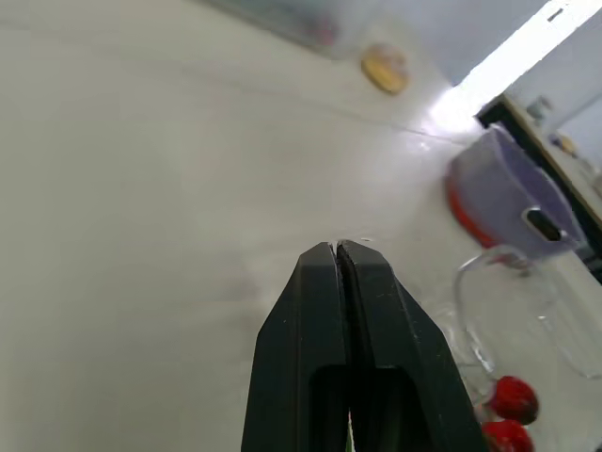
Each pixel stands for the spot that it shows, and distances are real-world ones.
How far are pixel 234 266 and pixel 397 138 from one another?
328mm

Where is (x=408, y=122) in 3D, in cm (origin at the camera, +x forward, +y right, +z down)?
(50.9, 14.6, -14.1)

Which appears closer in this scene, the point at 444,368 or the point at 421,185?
the point at 444,368

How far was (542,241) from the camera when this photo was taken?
0.401 m

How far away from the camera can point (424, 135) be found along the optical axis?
1.714 ft

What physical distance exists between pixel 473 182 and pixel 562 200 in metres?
0.163

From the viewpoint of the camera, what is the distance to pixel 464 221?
0.418 metres

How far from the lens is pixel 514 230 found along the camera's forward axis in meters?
0.404

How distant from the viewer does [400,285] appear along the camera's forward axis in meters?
0.073

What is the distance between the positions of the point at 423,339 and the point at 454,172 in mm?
416

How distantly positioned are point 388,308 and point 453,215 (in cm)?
39.1

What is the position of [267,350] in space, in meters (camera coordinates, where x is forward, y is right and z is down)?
(0.063, -0.006, 0.021)

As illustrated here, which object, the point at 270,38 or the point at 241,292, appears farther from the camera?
the point at 270,38

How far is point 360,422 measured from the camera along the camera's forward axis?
63mm

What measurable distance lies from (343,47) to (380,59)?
6.7cm

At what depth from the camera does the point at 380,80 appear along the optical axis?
19.78 inches

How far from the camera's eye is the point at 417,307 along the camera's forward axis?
0.227 ft

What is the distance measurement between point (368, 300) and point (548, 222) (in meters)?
0.400

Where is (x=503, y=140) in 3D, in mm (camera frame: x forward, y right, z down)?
(487, 267, -112)

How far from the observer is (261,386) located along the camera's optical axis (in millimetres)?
59

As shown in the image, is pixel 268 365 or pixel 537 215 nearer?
pixel 268 365

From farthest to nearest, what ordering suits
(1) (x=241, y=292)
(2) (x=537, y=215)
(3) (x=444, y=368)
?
(2) (x=537, y=215) → (1) (x=241, y=292) → (3) (x=444, y=368)

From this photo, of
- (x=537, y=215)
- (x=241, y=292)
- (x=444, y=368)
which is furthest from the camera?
(x=537, y=215)
